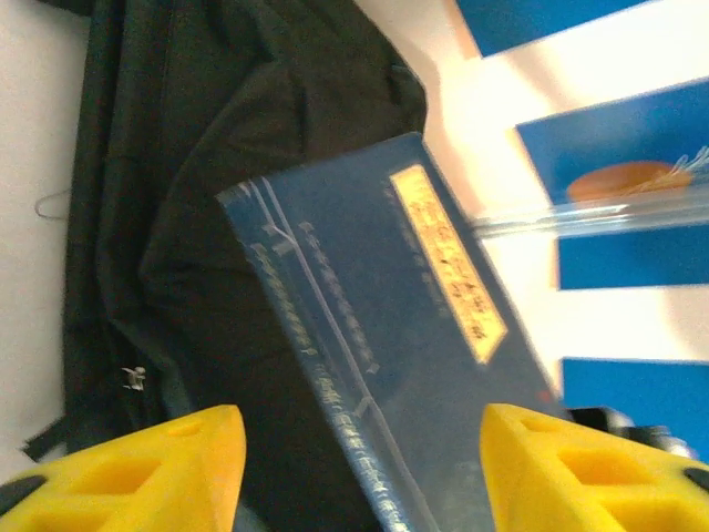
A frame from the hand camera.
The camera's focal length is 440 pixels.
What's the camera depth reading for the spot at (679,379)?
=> Roughly 61.1 cm.
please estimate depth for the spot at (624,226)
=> Roughly 70.2 cm.
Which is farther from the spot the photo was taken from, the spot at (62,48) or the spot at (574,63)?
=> The spot at (574,63).
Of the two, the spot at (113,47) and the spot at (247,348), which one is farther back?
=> The spot at (247,348).
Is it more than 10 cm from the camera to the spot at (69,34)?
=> Yes.
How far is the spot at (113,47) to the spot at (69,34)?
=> Roughly 3.7 cm.
